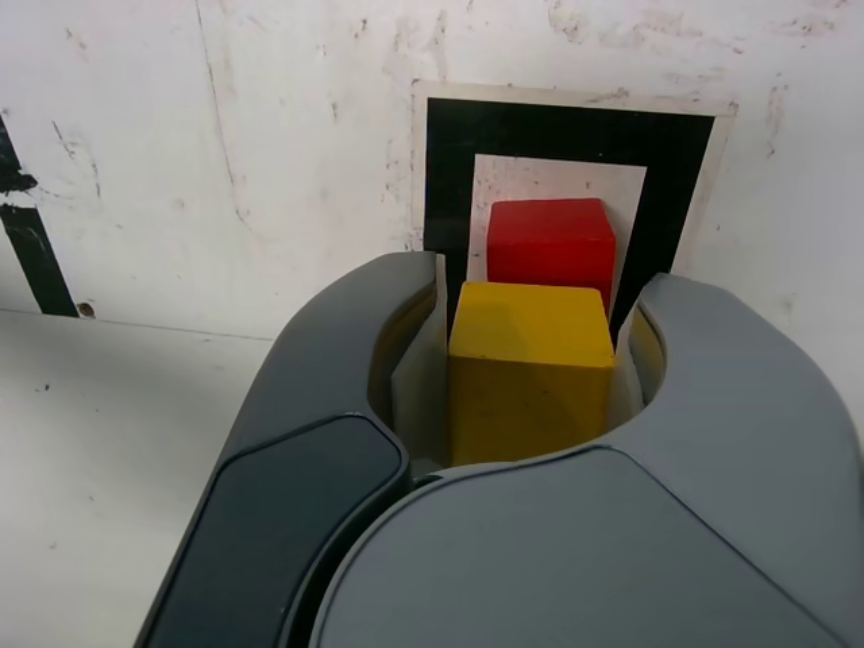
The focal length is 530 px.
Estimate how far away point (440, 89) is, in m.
0.179
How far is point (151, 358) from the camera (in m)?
0.263
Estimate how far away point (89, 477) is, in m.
0.320
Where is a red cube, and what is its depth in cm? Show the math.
Position in the image: (552, 242)
Edge pixels: (486, 249), (615, 255)
Size in the image = √((615 − 486)² + (255 − 249)²) = 129 px
Physical size ≈ 3.8 cm
Distance = focal length × physical size / size in the image = 530 × 3.8 / 129 = 15.6 cm
